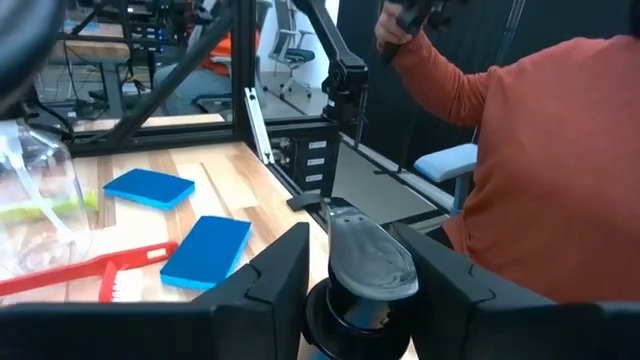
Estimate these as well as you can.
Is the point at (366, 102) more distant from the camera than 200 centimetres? Yes
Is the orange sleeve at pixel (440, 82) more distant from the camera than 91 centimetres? No
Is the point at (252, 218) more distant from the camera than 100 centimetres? No
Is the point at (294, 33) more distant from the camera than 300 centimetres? Yes
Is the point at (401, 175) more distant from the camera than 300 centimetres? No
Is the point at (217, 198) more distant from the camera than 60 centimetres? No
